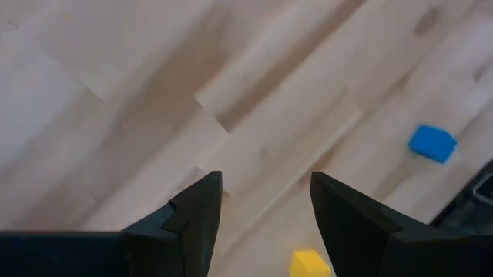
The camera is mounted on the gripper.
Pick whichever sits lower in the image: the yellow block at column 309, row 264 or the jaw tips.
The yellow block at column 309, row 264.
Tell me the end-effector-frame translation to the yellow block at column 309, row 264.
2.3 inches to the right, then 6.6 inches down, then 4.6 inches forward.
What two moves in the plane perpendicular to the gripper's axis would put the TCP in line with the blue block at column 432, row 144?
7.6 inches to the right, then 1.6 inches down.
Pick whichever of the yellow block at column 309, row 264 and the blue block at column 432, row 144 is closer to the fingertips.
The yellow block.
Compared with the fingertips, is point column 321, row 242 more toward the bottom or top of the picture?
Bottom.
